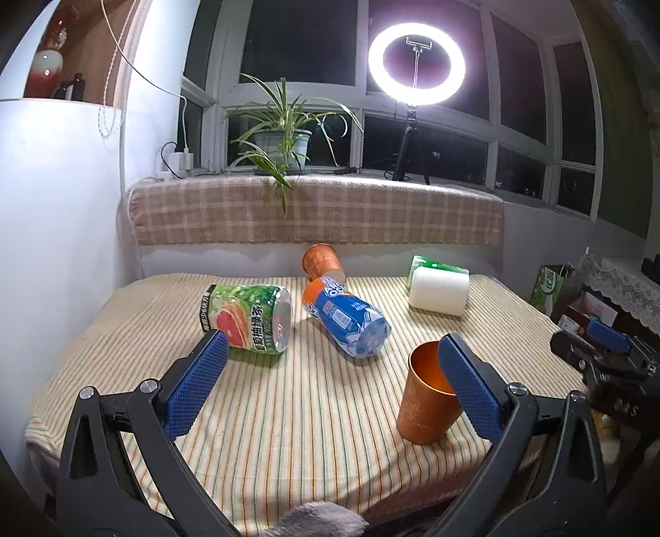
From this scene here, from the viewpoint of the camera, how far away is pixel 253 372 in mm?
269

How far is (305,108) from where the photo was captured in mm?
1104

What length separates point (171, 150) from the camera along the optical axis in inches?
23.79

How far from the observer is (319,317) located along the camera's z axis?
0.338 meters

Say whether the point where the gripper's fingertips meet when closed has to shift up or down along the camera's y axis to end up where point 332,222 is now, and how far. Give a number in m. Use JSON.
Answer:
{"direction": "up", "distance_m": 0.115}

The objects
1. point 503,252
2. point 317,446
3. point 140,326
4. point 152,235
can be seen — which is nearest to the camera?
point 317,446

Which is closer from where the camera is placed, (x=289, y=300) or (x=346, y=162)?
(x=289, y=300)

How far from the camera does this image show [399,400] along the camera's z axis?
0.785 feet

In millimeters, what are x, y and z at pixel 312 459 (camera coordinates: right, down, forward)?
(-16, 172, 172)

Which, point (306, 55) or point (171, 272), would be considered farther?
point (306, 55)

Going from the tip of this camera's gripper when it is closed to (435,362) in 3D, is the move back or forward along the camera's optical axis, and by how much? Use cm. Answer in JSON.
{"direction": "forward", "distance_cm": 7.9}

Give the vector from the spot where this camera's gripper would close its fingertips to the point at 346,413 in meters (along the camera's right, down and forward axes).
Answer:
(0.016, 0.119, 0.094)

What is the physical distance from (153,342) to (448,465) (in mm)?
385

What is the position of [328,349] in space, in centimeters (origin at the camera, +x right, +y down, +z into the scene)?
(-0.3, 11.5, 32.0)

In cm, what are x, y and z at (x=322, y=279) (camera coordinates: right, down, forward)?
(-1.3, 2.5, 37.1)

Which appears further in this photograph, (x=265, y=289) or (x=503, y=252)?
(x=503, y=252)

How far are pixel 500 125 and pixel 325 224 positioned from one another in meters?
1.528

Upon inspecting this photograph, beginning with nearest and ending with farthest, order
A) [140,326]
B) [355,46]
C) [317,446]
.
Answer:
[317,446]
[140,326]
[355,46]

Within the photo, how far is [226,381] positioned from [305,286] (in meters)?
0.262

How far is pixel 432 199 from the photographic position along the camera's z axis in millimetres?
533

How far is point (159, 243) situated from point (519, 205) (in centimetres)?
94.6

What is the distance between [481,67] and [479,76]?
82 millimetres

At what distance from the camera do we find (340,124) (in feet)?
3.867

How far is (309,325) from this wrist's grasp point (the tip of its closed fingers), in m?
0.246

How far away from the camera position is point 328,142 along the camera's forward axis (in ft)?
3.886

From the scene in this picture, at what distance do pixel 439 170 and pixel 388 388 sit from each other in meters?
1.386

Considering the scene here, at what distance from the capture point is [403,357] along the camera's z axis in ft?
1.011
